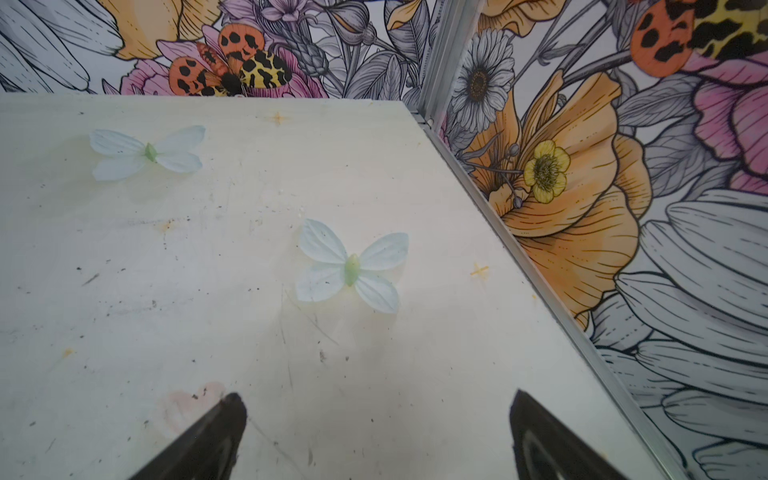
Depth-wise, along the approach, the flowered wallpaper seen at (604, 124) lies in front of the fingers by 20.7 centimeters.
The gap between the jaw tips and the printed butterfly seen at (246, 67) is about 41.6 centimeters.
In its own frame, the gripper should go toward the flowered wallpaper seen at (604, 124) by 21.3 centimeters to the right and 7.3 centimeters up.
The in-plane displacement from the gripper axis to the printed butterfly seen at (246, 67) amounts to 16.8 centimeters to the left and 13.0 centimeters up.
